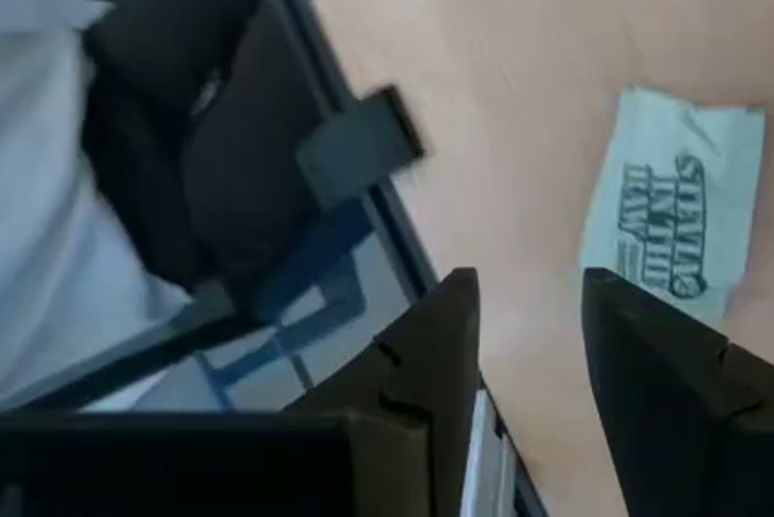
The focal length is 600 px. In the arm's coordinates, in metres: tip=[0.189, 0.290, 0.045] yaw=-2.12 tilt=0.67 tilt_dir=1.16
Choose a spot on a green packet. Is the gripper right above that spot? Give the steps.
Green packet: at (670, 221)
Going straight down, the gripper lands at: (633, 202)
Gap right in the picture ≈ 0.010 m
Gap up in the picture ≈ -0.002 m
Picture right, in the arm's axes = (cos(yaw), sin(yaw)) = (cos(-2.12), sin(-2.12)) = (-0.522, -0.853)
Picture up, in the arm's axes = (-sin(yaw), cos(yaw)) = (0.853, -0.522)
Move = gap right × picture right + gap up × picture up = 0.010 × (-0.522, -0.853) + (-0.002) × (0.853, -0.522) = (-0.007, -0.007) m
Target = tip + move = (0.189, 0.290) + (-0.007, -0.007) = (0.182, 0.283) m
Distance to move = √((-0.007)² + (-0.007)²) = 0.010 m
Lined up (within 0.02 m)? 0.010 < 0.02, so yes
